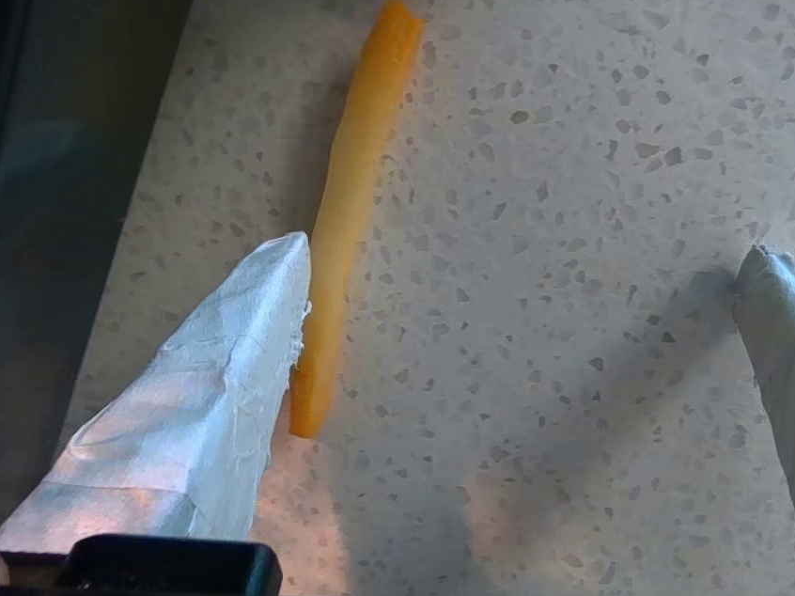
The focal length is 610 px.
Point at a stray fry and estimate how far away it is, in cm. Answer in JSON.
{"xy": [347, 212], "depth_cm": 12.9}
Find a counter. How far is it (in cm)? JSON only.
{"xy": [614, 148], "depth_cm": 12.4}
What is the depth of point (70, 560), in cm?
6.1
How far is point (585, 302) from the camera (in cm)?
13.2
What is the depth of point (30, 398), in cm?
10.6
